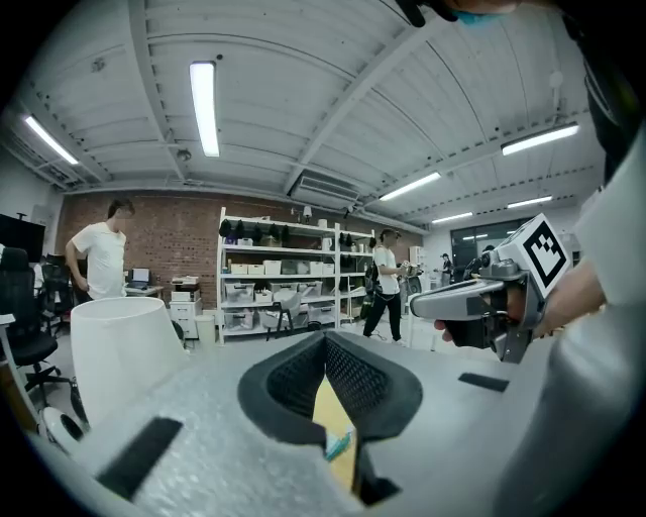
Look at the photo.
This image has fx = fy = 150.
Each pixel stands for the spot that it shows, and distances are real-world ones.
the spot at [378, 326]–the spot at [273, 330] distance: 202 cm.
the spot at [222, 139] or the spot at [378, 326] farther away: The spot at [378, 326].
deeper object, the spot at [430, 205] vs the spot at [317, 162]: The spot at [430, 205].
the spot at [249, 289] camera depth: 214 cm.
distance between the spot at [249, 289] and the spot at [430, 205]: 508 cm.
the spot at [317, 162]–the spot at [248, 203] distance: 158 cm.
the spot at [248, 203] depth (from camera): 282 cm.
